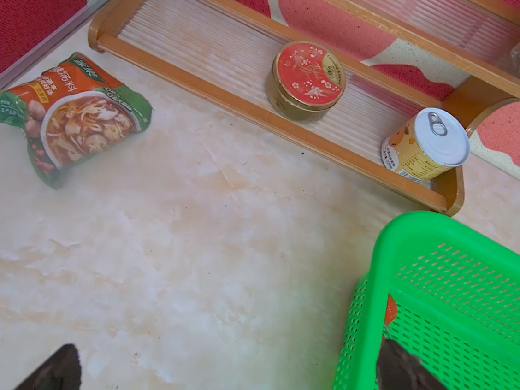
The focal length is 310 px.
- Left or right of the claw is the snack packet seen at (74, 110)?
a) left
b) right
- a) left
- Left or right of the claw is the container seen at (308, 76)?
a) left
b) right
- b) right
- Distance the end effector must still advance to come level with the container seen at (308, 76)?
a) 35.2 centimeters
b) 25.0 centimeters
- a) 35.2 centimeters
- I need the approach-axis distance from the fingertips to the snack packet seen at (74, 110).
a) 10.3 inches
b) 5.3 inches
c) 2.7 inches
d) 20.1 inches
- a) 10.3 inches
